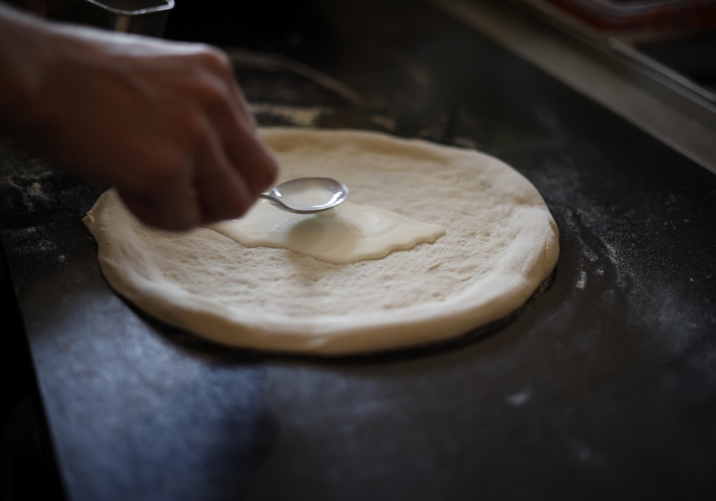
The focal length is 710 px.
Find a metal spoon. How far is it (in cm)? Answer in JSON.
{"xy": [307, 195], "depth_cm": 49.3}
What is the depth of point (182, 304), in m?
0.40
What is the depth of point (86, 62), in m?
0.33
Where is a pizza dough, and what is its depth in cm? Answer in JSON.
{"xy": [346, 293], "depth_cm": 43.4}
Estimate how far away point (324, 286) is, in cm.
43.7
